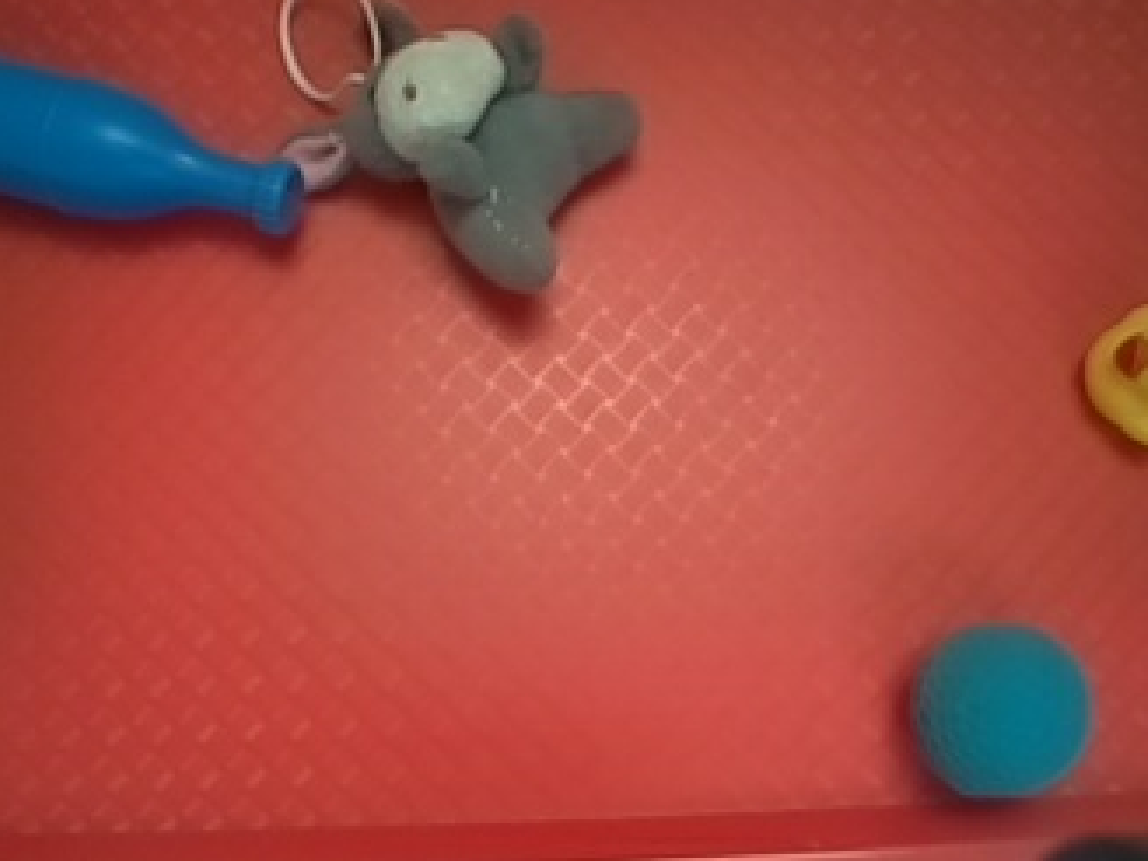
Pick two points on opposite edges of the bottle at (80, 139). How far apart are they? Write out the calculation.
True size ≈ 3.1 cm
Edge pixels: (62, 212), (94, 83)
Size in pixels = √((94 − 62)² + (212 − 83)²) = 133 px
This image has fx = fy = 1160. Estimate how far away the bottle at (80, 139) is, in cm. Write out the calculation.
Depth = focal length × true size / size in pixels = 1160 × 3.1 / 133 = 27.0 cm
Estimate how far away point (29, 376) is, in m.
0.279
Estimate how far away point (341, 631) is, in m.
0.277
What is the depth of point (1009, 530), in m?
0.283
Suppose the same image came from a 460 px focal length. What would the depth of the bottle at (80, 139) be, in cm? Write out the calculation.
Depth = focal length × true size / size in pixels = 460 × 3.1 / 133 = 10.7 cm
